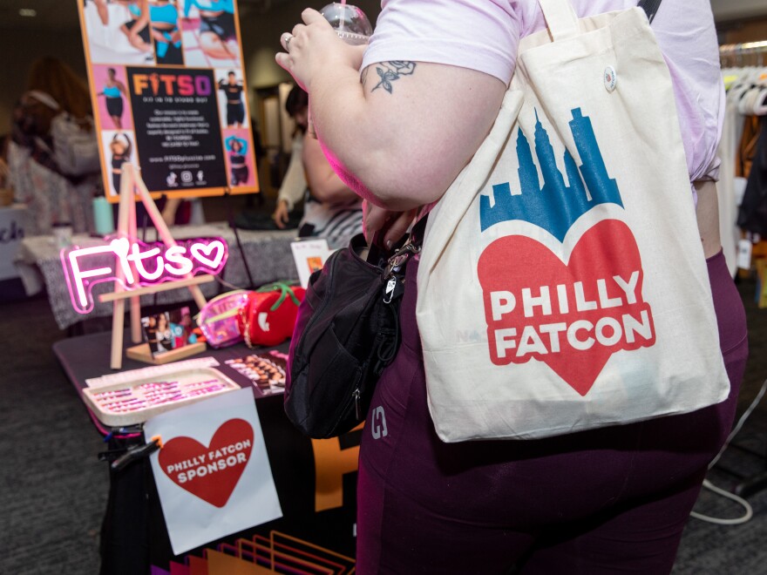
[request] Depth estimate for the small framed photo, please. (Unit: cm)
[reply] Around 212.7 cm
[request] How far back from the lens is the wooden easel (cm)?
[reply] Around 215.3 cm
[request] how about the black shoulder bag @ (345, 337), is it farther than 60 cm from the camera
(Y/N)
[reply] Y
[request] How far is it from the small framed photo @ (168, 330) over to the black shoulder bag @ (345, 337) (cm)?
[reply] Around 91.0 cm
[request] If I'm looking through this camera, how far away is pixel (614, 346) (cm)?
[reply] Around 115.5 cm
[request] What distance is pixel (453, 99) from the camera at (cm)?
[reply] Around 112.7 cm
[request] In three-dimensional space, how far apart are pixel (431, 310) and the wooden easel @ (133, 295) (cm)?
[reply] Around 115.6 cm
